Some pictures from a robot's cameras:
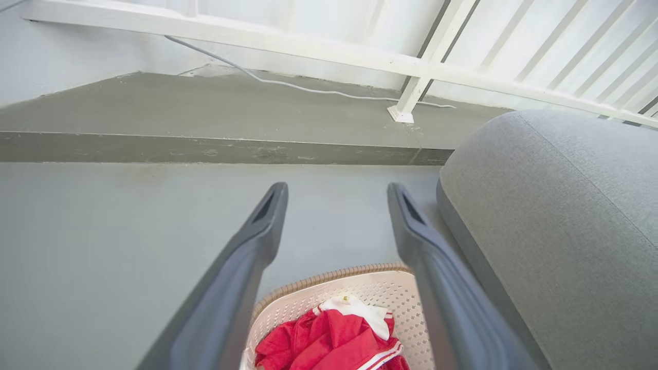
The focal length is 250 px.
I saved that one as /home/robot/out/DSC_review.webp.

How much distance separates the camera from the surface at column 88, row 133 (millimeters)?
around 455 mm
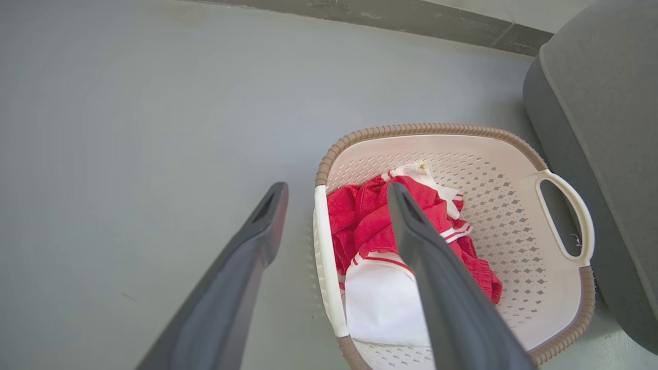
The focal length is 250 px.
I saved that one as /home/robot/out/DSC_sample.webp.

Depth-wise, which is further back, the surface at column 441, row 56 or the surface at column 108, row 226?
the surface at column 441, row 56
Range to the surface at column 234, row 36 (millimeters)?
around 424 mm
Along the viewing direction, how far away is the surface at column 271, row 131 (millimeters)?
around 377 mm
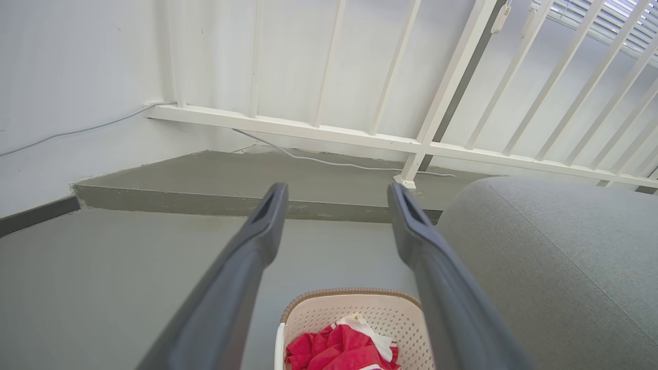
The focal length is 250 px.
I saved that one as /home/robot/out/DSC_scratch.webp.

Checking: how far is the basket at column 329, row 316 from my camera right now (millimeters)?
around 485 mm
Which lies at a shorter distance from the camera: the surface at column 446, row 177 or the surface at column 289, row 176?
the surface at column 289, row 176
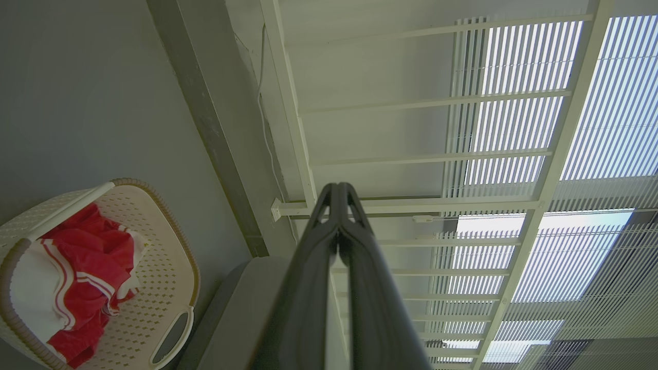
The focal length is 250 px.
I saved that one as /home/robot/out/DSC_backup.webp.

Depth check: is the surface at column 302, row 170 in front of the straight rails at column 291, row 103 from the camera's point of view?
no
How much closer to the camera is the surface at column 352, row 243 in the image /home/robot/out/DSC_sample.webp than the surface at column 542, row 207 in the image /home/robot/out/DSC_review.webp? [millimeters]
91 mm
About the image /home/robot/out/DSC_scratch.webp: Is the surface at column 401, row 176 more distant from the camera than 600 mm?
yes
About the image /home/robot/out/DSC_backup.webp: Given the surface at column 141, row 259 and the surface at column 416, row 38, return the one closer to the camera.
the surface at column 141, row 259
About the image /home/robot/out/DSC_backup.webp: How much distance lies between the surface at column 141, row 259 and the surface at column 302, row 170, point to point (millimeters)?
around 535 mm
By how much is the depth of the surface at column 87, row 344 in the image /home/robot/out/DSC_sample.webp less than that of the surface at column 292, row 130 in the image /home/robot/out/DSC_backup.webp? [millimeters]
586 mm
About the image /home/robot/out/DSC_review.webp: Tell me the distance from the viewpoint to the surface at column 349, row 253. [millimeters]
around 516 mm
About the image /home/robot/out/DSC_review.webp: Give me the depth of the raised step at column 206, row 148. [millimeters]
around 544 mm
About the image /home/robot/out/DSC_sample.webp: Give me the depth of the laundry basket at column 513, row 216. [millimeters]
around 310 mm
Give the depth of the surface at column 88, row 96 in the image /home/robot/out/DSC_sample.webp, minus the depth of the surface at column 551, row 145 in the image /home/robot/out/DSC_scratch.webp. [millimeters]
-665 mm
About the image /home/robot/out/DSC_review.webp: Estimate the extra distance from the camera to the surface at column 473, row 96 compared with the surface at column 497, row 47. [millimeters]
around 331 mm
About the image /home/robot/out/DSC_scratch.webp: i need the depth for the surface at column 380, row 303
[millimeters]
around 492 mm
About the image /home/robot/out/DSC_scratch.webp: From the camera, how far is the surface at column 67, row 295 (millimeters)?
around 471 mm
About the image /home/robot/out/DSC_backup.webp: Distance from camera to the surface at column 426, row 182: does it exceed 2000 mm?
no
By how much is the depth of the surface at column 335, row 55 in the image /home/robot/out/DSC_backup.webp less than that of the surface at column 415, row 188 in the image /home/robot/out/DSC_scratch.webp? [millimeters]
140 mm
